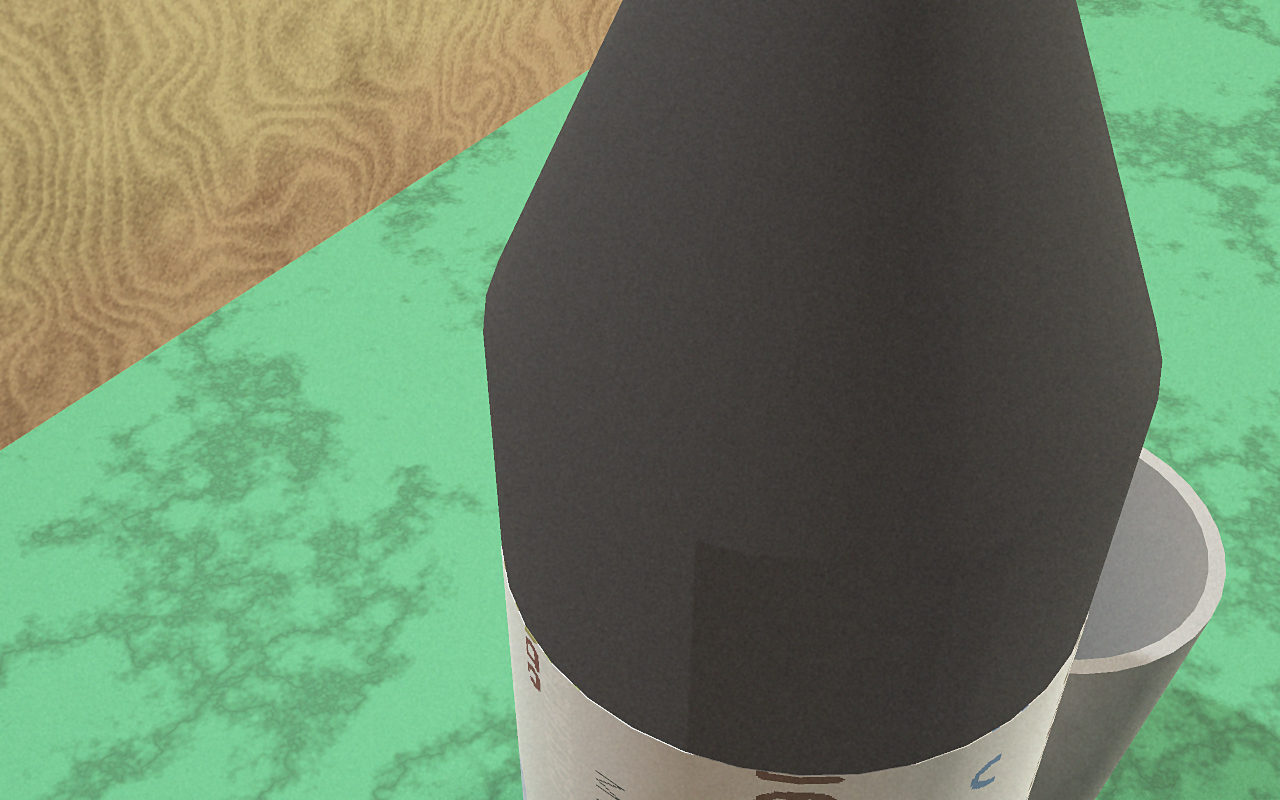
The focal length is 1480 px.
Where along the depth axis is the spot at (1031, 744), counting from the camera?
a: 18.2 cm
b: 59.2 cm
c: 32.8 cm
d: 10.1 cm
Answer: a
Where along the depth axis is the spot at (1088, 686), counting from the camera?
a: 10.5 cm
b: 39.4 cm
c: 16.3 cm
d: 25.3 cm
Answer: d
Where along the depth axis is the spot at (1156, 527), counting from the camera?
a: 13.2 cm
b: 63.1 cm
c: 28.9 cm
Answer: c
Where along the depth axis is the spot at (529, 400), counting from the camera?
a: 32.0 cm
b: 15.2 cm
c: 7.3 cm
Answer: b
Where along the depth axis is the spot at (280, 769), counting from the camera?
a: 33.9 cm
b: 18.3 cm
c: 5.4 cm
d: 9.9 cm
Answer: a
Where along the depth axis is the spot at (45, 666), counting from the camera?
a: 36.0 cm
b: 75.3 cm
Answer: a
